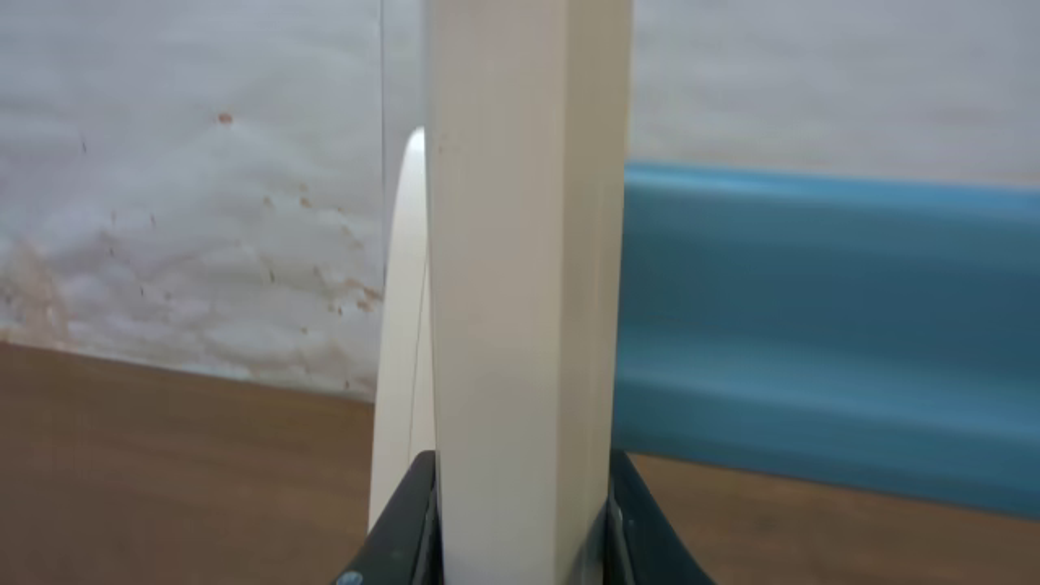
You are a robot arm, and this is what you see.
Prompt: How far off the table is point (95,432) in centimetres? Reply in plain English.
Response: Its height is 0.0 centimeters.

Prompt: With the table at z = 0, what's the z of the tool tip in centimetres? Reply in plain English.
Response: I'd estimate 22.3 centimeters.

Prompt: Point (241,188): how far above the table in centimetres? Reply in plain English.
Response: It's 18.5 centimeters up.

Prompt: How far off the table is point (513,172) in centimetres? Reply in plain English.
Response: It's 27.9 centimeters up.

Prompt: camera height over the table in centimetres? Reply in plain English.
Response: It's 29.0 centimeters up.

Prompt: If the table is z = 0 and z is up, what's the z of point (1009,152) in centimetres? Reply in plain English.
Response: It's 24.9 centimeters up.

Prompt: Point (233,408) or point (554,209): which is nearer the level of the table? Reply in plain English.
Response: Point (233,408) is lower.

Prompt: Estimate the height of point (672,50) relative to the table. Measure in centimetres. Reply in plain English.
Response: It's 30.4 centimeters up.

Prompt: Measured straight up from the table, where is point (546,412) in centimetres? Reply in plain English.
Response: Its height is 25.2 centimeters.

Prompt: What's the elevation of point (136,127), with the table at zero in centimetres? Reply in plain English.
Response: Its height is 23.1 centimeters.

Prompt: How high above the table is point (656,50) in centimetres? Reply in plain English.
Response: Its height is 30.3 centimeters.

